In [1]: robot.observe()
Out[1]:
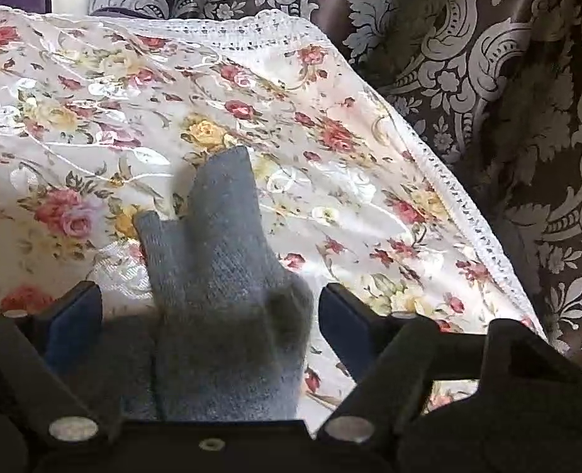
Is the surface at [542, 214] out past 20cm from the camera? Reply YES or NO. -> YES.
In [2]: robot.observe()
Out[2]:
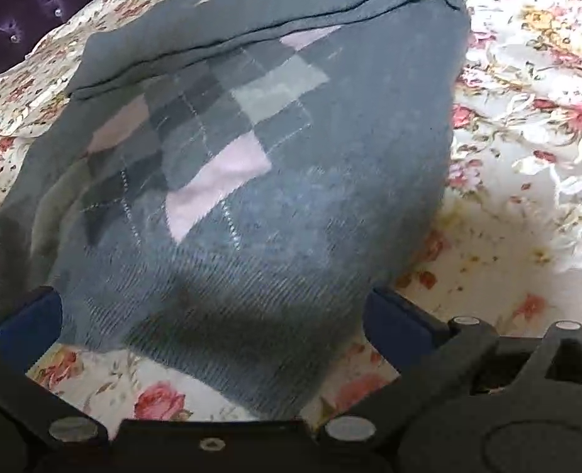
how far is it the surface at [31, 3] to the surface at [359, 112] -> 83.7cm.
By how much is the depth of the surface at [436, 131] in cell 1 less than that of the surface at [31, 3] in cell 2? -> 35.1cm.
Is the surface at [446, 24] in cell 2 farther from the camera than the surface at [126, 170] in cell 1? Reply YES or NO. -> YES.
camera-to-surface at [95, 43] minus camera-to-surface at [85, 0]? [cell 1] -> -7.4cm.
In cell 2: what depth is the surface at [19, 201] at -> 31.7cm.
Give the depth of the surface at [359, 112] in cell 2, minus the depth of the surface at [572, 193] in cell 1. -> -3.8cm.
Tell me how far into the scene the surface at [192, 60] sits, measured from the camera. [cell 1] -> 31.0cm.
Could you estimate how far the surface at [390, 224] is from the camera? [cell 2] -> 18.5cm.
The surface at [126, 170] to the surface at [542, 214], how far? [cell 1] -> 28.1cm.
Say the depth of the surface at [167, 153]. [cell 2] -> 27.5cm.
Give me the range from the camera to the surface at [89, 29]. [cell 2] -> 63.4cm.
